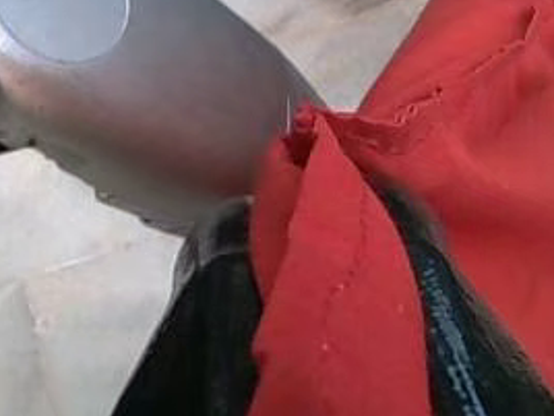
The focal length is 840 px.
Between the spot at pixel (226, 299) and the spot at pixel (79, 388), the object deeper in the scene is the spot at pixel (79, 388).
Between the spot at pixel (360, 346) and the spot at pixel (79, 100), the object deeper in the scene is the spot at pixel (79, 100).
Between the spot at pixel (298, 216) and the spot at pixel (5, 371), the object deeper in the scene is the spot at pixel (5, 371).
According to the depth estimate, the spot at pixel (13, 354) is 93.4 cm from the camera.
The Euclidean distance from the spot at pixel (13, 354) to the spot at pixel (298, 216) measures 92.7 cm.
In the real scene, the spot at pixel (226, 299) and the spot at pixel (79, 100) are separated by 21.2 cm, point to point.
